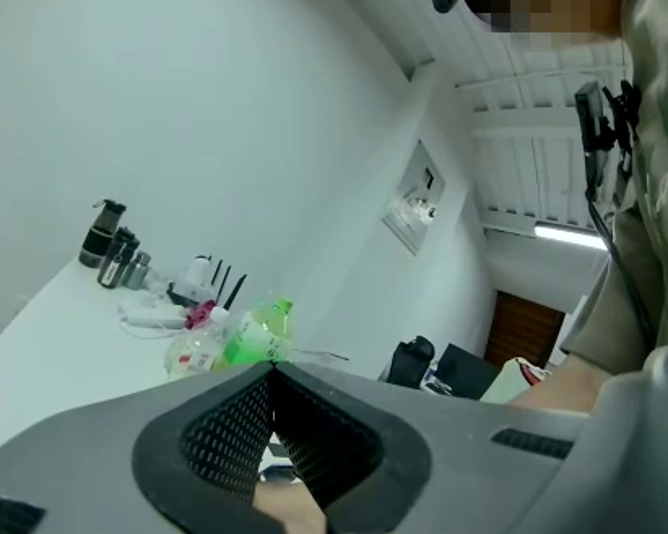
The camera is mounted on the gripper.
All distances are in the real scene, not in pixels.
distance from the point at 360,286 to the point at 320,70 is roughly 1206 mm
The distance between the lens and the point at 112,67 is 513 mm.
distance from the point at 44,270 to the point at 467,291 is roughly 3973 mm
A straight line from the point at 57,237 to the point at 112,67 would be 737 mm long.
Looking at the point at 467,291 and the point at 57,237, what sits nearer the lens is the point at 57,237.
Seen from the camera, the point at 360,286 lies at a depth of 1403 mm.
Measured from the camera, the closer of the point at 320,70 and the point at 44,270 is the point at 44,270.
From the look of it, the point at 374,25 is 1255 mm from the camera.
